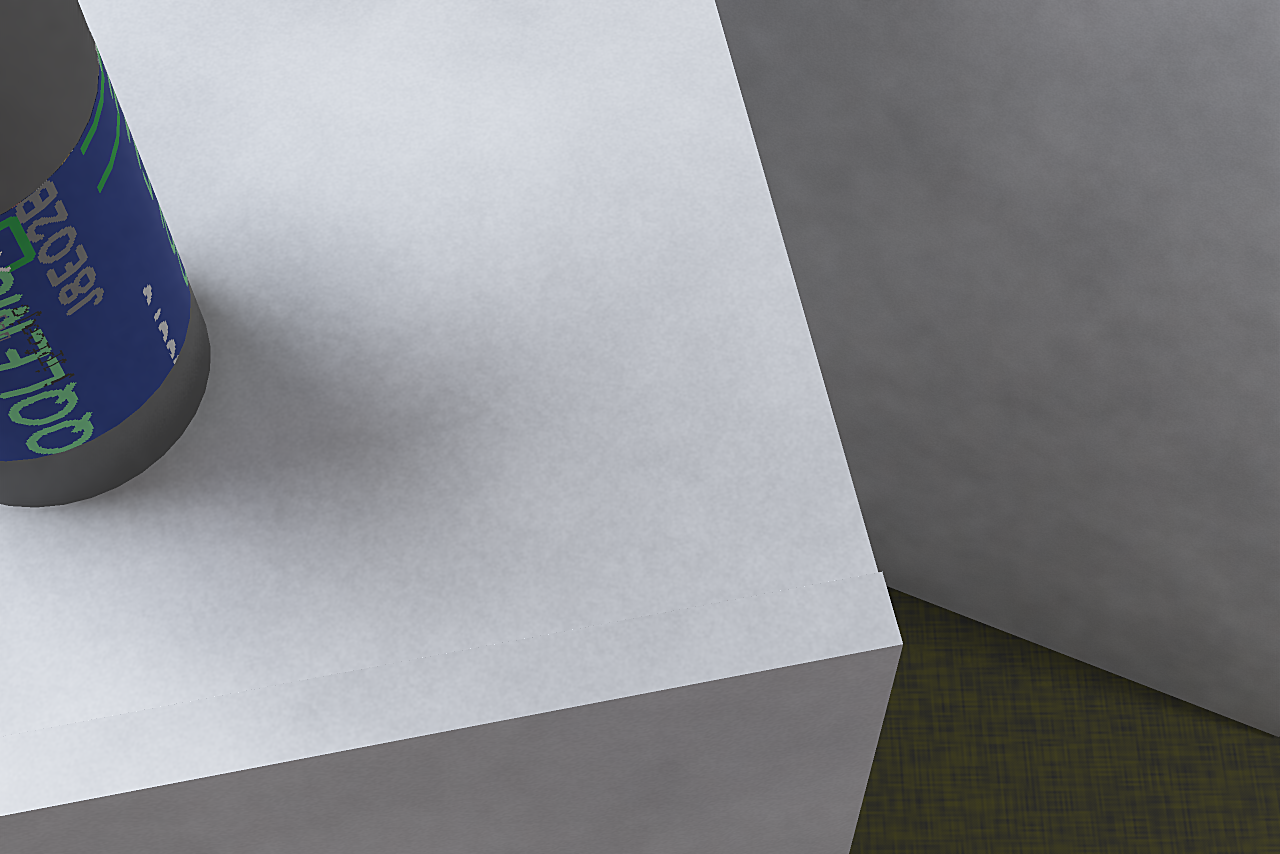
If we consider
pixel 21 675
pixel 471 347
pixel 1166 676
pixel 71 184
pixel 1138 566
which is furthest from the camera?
pixel 1166 676

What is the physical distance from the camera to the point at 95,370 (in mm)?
271

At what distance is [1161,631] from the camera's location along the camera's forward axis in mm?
869

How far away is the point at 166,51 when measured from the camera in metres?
0.339

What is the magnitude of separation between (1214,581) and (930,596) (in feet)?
0.530

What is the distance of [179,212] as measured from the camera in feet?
1.054

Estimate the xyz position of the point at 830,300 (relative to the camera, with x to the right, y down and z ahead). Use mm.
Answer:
(76, -50, 760)

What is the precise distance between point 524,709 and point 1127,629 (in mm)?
654

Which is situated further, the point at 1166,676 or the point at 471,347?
the point at 1166,676

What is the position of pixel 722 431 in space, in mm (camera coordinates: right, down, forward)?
(13, 1, 298)

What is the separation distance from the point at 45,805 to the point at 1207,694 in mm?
726

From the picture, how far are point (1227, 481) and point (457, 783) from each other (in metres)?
0.524

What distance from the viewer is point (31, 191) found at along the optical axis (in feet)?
0.781

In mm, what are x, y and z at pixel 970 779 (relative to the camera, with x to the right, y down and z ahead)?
(156, 167, 901)

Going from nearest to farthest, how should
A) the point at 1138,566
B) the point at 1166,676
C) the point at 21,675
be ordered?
the point at 21,675 → the point at 1138,566 → the point at 1166,676

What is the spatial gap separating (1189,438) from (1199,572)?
101 millimetres

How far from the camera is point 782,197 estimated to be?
2.352 feet

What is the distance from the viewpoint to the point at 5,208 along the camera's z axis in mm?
236

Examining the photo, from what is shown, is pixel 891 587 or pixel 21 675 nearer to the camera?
pixel 21 675

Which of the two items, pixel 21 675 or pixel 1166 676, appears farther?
pixel 1166 676

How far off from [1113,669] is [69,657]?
28.18 inches

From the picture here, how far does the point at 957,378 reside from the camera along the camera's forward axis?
0.768 metres

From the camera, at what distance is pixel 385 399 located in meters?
0.302
